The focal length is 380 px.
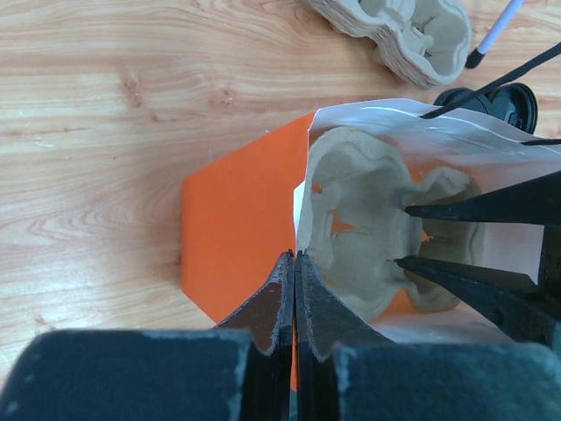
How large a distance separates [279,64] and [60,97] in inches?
8.67

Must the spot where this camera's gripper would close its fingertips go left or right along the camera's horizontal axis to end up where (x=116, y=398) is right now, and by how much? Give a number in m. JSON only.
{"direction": "left", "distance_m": 0.019}

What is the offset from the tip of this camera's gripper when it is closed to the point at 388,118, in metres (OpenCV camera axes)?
(0.052, -0.068, 0.051)

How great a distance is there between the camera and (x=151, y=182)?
37.2cm

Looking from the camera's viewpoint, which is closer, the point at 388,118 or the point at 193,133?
the point at 388,118

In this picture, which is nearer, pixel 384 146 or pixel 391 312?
pixel 384 146

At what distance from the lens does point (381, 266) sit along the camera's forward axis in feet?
0.768

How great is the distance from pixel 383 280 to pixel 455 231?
0.084 m

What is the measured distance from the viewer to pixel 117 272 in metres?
0.359

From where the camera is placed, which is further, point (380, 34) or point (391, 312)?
point (380, 34)

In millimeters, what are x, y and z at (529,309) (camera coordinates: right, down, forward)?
(106, 42, 155)

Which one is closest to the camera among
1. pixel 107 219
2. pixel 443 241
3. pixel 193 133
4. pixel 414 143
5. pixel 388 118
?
pixel 388 118

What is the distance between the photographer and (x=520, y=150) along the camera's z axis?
0.676ft

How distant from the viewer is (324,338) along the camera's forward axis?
0.070 meters

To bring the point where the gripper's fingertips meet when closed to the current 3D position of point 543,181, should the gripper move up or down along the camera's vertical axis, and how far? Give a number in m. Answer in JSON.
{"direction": "up", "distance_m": 0.030}

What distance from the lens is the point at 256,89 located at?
0.415 metres

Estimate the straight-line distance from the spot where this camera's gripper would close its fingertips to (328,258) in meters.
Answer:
0.098

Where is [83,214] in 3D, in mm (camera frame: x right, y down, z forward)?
(-177, 4, 349)

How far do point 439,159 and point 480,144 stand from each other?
0.031 meters

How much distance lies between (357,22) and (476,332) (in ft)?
1.072

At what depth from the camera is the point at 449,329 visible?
0.726ft

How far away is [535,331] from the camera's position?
14.9cm

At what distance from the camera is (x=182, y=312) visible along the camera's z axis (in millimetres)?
382

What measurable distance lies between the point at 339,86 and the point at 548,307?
35.9 centimetres

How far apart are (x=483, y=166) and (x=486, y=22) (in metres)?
0.461

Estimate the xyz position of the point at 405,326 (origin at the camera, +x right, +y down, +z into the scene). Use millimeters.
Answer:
(77, 72, 230)

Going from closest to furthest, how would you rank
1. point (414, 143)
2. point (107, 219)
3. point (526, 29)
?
point (414, 143) → point (107, 219) → point (526, 29)
